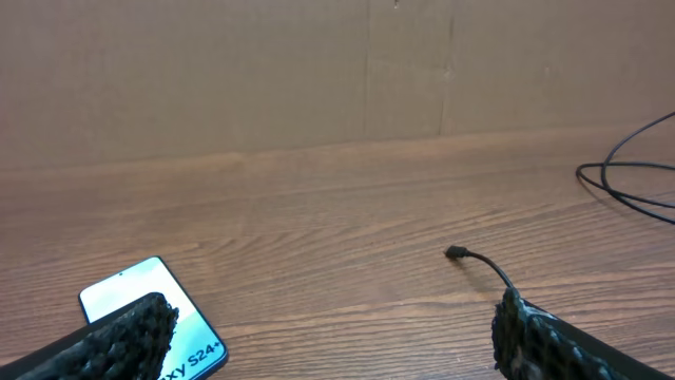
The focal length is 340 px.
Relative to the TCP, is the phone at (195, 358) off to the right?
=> No
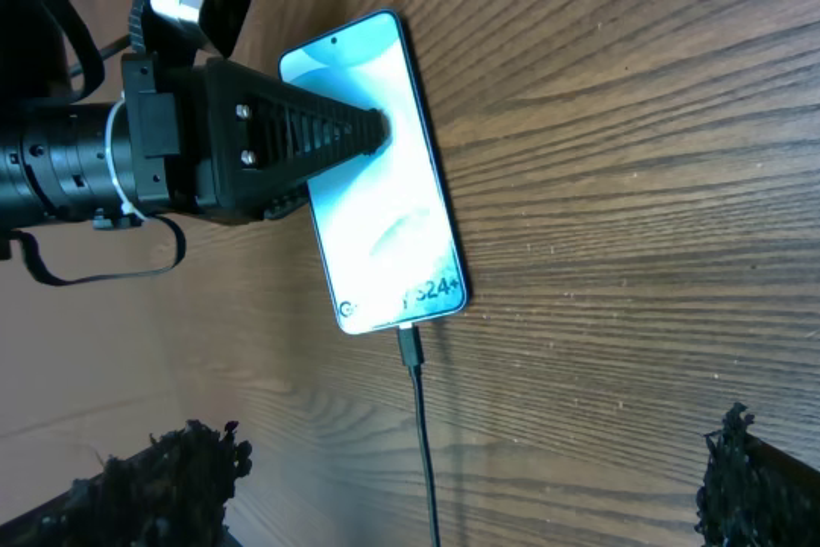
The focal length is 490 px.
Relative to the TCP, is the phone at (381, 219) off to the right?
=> No
